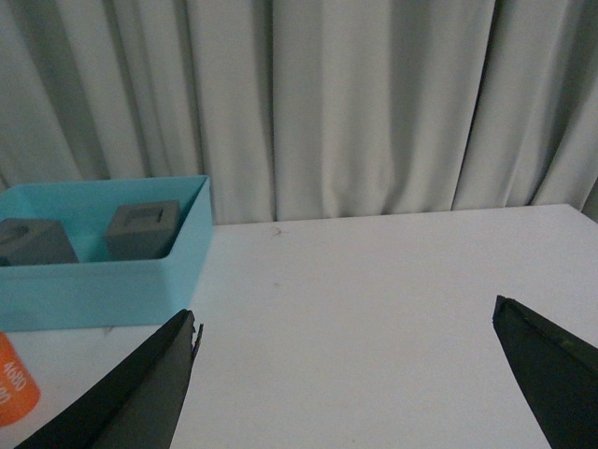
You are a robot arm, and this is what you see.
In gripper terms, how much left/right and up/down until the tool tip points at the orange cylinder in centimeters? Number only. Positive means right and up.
(-27.4, -24.1)
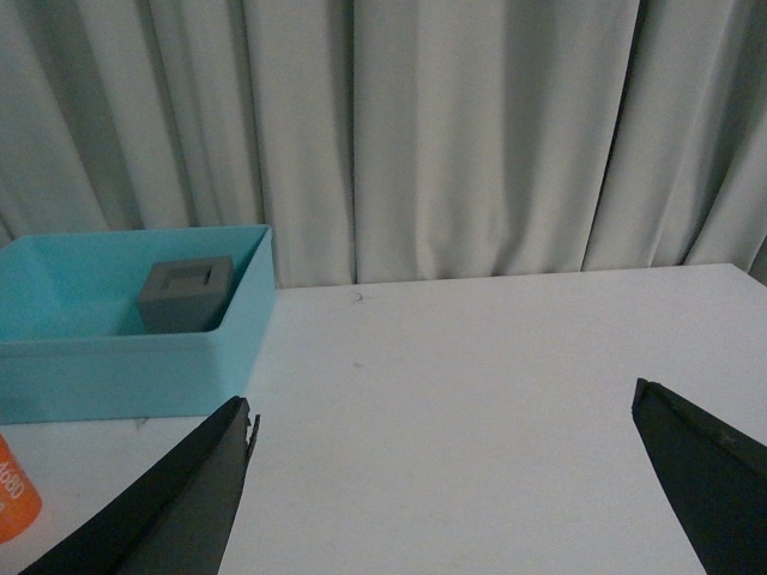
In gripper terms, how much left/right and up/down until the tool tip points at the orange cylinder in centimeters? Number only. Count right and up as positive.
(-27.4, -23.4)
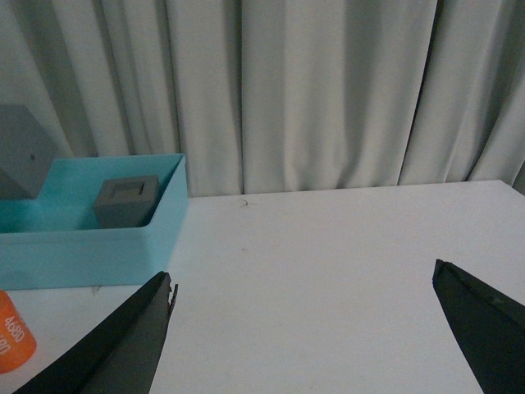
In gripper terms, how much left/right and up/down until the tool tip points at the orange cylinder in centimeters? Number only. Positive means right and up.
(-27.3, -23.5)
